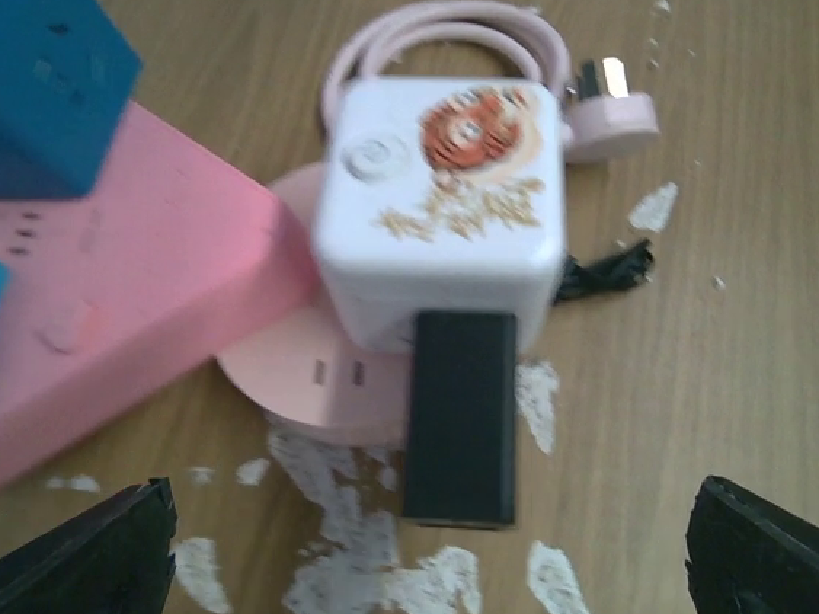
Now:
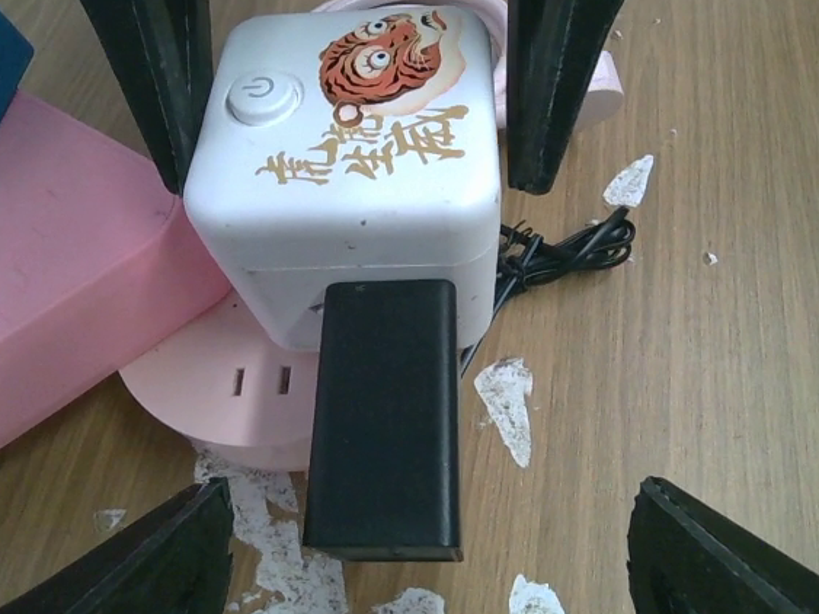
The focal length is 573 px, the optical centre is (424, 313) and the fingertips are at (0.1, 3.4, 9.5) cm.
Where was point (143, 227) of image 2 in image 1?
[252, 242]
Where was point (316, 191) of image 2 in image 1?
[424, 247]
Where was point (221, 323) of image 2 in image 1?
[304, 322]
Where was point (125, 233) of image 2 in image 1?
[236, 246]
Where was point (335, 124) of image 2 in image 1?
[433, 186]
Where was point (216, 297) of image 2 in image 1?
[300, 298]
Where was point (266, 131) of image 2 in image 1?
[378, 188]
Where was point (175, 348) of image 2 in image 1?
[264, 339]
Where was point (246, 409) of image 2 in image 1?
[325, 395]
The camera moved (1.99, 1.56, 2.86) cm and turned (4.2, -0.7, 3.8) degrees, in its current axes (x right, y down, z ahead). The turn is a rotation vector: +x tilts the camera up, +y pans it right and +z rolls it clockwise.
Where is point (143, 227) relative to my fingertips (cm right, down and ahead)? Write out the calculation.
Match in image 1: (252, 242)
Lens distortion: small
Corrected for the turn = (252, 242) rotated by (-4.2, 0.7, -3.8) degrees = (258, 296)
Disparity in x = 258 - 143 = 115 px
Pixels from centre = 258 - 424 = -166 px
Depth = (focal length * move right - pixels from centre * move ahead) / disparity = (573 * 1.99 - (-166) * 2.86) / 115 = (1140.27 - (-474.76)) / 115 = 1615.03 / 115 = 14.0 cm
Right of the camera = (x - centre x) * depth / focal length = (143 - 424) * 14.0 / 573 = -6.9 cm
Down from the camera = (y - centre y) * depth / focal length = (227 - 313) * 14.0 / 573 = -2.1 cm
Offset = (right, down, depth) - fingertips = (-6.9, -2.1, 14.0) - (0.1, 3.4, 9.5) = (-7.0, -5.5, 4.5) cm
Is that point where the fingertips would close? no
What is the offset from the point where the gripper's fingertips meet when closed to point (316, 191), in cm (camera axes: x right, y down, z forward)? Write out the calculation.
Match in image 1: (424, 247)
Lens distortion: small
Corrected for the turn = (424, 247) rotated by (-4.2, 0.7, -3.8) degrees = (428, 289)
Disparity in x = 428 - 316 = 112 px
Pixels from centre = 428 - 424 = 4 px
Depth = (focal length * move right - pixels from centre * move ahead) / disparity = (573 * 1.99 - 4 * 2.86) / 112 = (1140.27 - 11.44) / 112 = 1128.83 / 112 = 10.1 cm
Right of the camera = (x - centre x) * depth / focal length = (316 - 424) * 10.1 / 573 = -1.9 cm
Down from the camera = (y - centre y) * depth / focal length = (191 - 313) * 10.1 / 573 = -2.2 cm
Offset = (right, down, depth) - fingertips = (-1.9, -2.2, 10.1) - (0.1, 3.4, 9.5) = (-2.0, -5.6, 0.6) cm
Is that point where the fingertips would close? no
